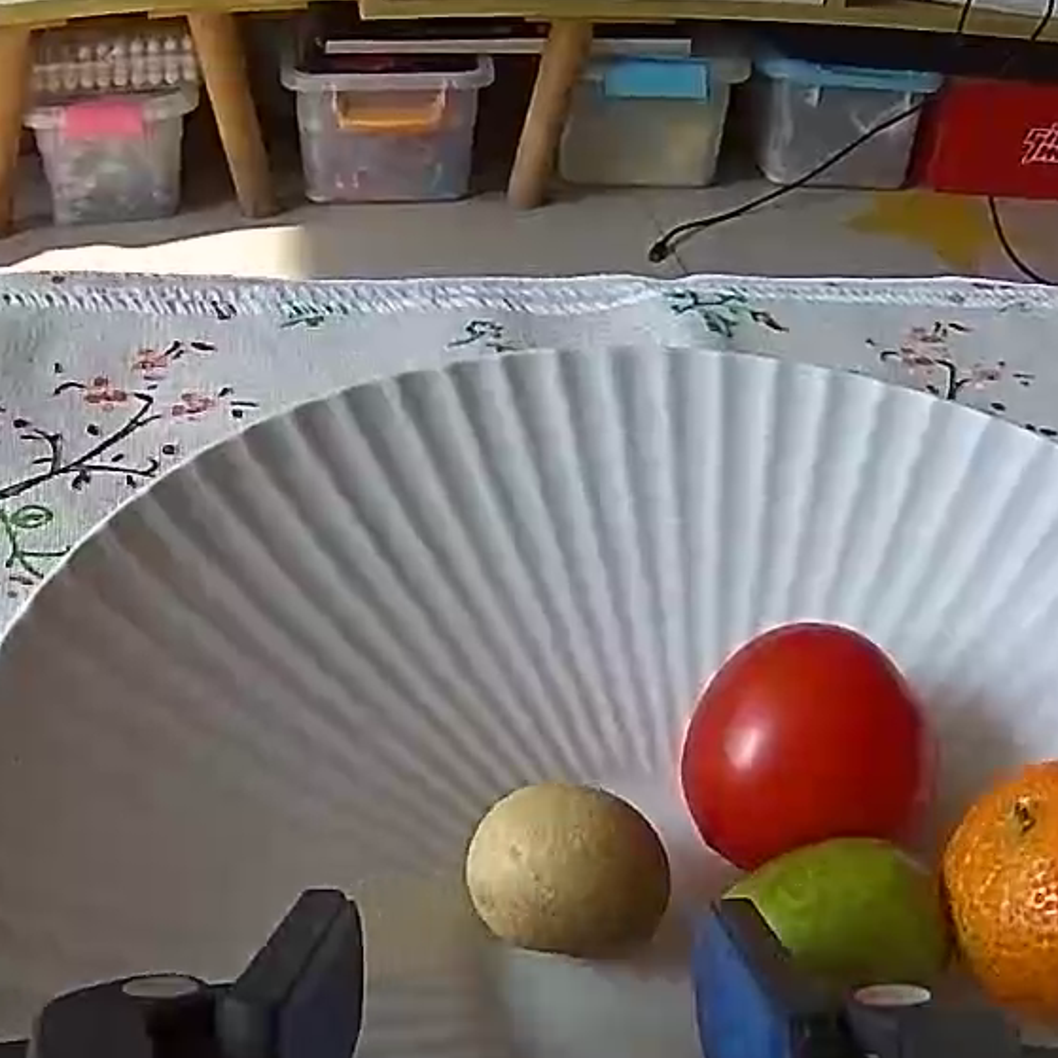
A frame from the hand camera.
1. If the gripper were directly over the tan round fruit at [568, 869] but should be over the red tomato at [799, 742], which way should it shift to correct the error, right or left?
Options: right | left
right
2. If the red tomato at [799, 742] and the tan round fruit at [568, 869] exchange spots in this image, where does the red tomato at [799, 742] sit relative to the tan round fruit at [568, 869], right or left?
Options: right | left
left
